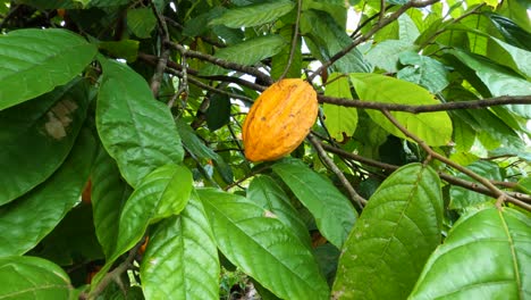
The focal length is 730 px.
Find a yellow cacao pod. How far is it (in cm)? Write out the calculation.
Pixel: (279, 119)
Endpoints: (249, 159), (308, 83)
Size in the image = sqrt((308 - 249)**2 + (159 - 83)**2) = 96 px
Physical size ~ 16.3 cm
Distance from the camera = focal length * physical size / size in the image = 730 * 16.3 / 96 = 123.9 cm
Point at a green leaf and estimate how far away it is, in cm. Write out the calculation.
Pixel: (134, 124)
Endpoints: (107, 60), (154, 168)
Size in the image = sqrt((154 - 107)**2 + (168 - 60)**2) = 118 px
Physical size ~ 16.3 cm
Distance from the camera = focal length * physical size / size in the image = 730 * 16.3 / 118 = 100.8 cm
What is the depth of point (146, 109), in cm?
103.1
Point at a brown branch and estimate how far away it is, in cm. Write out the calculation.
Pixel: (222, 63)
Endpoints: (168, 44), (271, 80)
Size in the image = sqrt((271 - 168)**2 + (80 - 44)**2) = 109 px
Physical size ~ 20.3 cm
Distance from the camera = focal length * physical size / size in the image = 730 * 20.3 / 109 = 136.0 cm
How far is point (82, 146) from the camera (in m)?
1.08
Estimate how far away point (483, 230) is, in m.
0.85
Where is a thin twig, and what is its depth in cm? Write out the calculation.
Pixel: (455, 165)
Endpoints: (381, 111), (527, 208)
Size in the image = sqrt((527 - 381)**2 + (208 - 111)**2) = 175 px
Physical size ~ 22.3 cm
Distance from the camera = focal length * physical size / size in the image = 730 * 22.3 / 175 = 93.0 cm
